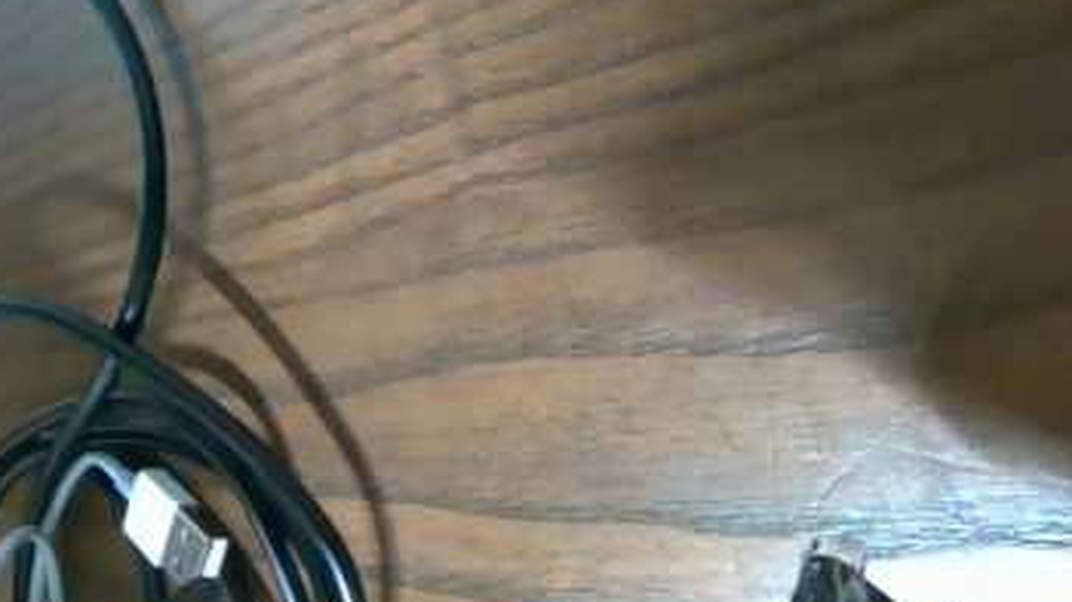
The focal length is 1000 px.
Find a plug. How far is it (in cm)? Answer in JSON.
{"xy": [179, 548], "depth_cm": 19.2}
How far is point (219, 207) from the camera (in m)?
0.187
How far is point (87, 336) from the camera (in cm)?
20.0
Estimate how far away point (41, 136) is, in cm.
21.9
